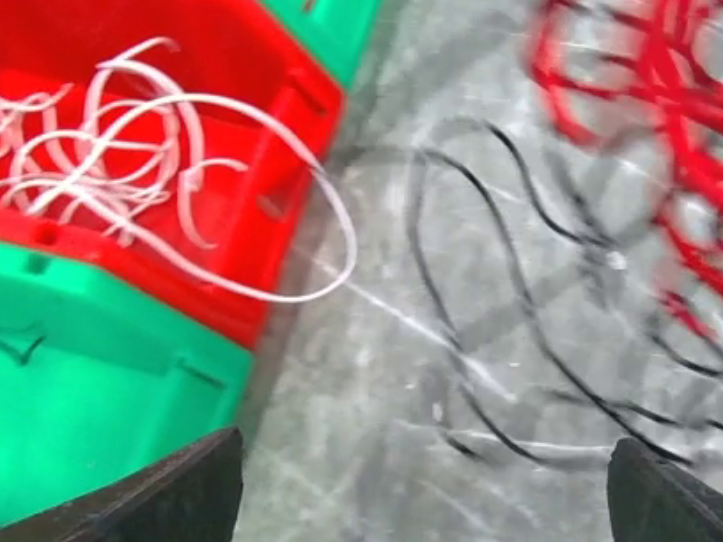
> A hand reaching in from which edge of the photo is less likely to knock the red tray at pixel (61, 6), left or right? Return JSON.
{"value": "right"}
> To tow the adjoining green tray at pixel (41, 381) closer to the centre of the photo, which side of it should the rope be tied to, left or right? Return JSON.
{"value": "right"}
